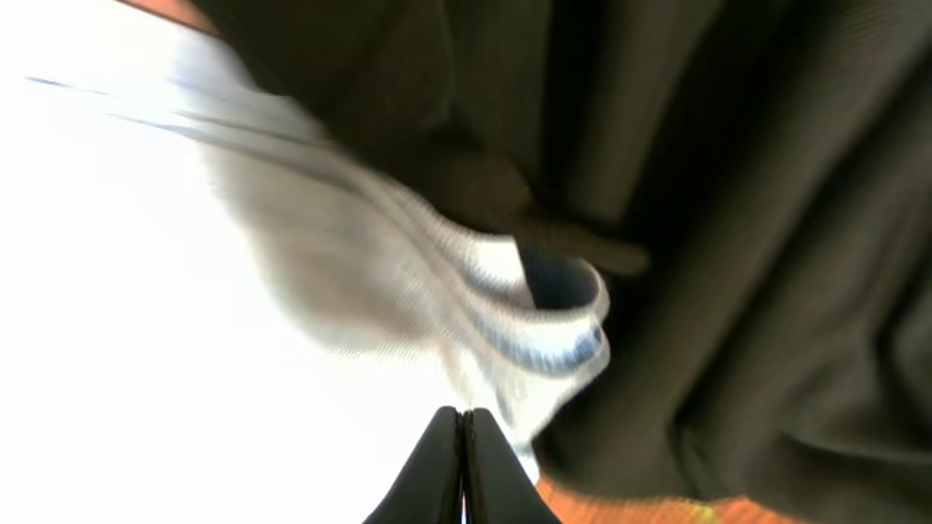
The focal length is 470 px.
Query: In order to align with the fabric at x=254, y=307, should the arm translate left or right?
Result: left
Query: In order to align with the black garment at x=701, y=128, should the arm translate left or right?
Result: right
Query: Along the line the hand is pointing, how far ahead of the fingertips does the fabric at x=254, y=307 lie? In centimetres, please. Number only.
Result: 2.2
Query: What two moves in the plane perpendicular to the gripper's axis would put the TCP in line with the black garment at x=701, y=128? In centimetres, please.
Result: right 4.6, up 5.6
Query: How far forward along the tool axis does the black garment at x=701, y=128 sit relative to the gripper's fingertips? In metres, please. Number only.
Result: 0.022
